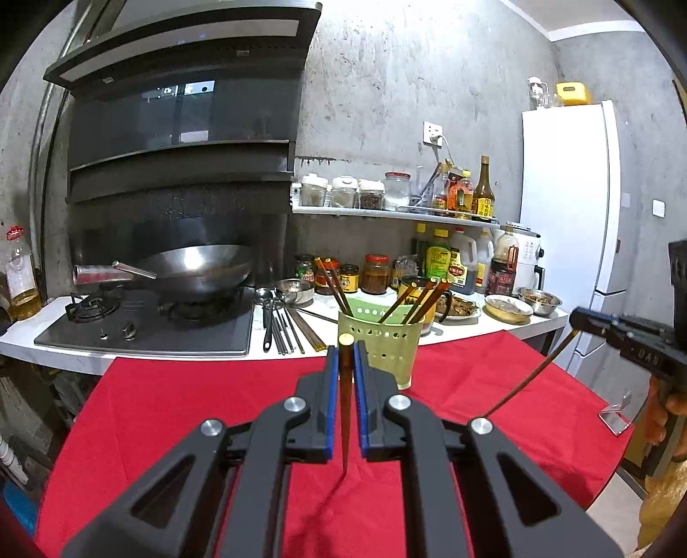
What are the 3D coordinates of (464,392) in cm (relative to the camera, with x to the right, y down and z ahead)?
(22.4, 18.9, 42.3)

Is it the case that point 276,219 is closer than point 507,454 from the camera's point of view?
No

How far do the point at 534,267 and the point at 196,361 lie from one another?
1.226 metres

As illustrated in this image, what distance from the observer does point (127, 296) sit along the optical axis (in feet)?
2.286

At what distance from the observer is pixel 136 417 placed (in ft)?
0.930

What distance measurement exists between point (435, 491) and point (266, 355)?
52.0 centimetres

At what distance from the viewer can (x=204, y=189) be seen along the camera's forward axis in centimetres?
72.8

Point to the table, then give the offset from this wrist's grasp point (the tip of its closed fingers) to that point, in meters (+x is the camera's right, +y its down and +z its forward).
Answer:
(180, 412), offset (-0.253, 0.157, 0.194)

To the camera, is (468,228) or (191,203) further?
(468,228)

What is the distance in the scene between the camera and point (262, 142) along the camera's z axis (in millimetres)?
695

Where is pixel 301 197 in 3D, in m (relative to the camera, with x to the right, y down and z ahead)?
(-0.124, -0.275, 0.752)

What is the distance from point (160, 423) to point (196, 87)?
90.1 centimetres

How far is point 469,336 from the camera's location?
632mm

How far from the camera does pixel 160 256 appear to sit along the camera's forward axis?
66.9 centimetres

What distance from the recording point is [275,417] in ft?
0.230

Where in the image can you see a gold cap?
(346, 339)

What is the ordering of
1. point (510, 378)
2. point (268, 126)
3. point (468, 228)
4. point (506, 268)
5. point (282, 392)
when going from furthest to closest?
point (468, 228) → point (506, 268) → point (268, 126) → point (510, 378) → point (282, 392)

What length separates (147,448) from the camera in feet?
0.785

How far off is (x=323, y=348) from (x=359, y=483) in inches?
12.89

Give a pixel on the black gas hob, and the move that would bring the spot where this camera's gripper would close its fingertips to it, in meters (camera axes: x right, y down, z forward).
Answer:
[154,330], offset (-0.465, 0.067, 0.398)
